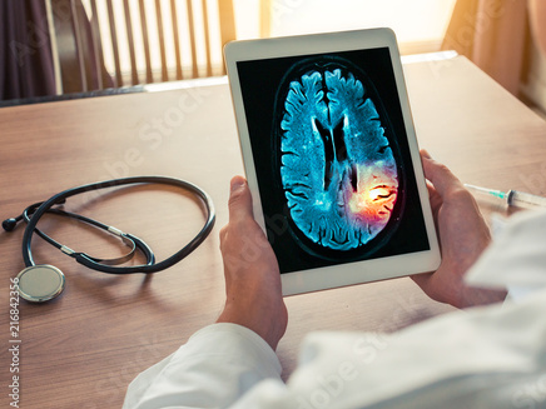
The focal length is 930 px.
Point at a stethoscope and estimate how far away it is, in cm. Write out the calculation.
Pixel: (55, 279)
Endpoints: (23, 257), (213, 209)
Size in the image = √((213 − 23)² + (257 − 209)²) = 196 px
Actual size ≈ 18.5 cm
Distance from the camera = focal length × actual size ÷ size in the image = 930 × 18.5 ÷ 196 = 87.8 cm
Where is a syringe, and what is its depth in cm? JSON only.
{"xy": [517, 198], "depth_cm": 97.7}
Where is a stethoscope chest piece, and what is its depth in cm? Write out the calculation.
Pixel: (40, 283)
Endpoints: (18, 285), (64, 279)
Size in the image = √((64 − 18)² + (285 − 279)²) = 46 px
Actual size ≈ 4.4 cm
Distance from the camera = focal length × actual size ÷ size in the image = 930 × 4.4 ÷ 46 = 89.0 cm
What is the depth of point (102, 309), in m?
0.860
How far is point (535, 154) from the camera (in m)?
1.067
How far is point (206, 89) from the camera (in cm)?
117.8
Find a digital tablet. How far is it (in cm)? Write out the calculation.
Pixel: (332, 156)
Endpoints: (294, 36), (370, 279)
Size in the image = √((370 − 294)² + (279 − 36)²) = 255 px
Actual size ≈ 24.3 cm
Distance from the camera = focal length × actual size ÷ size in the image = 930 × 24.3 ÷ 255 = 88.6 cm
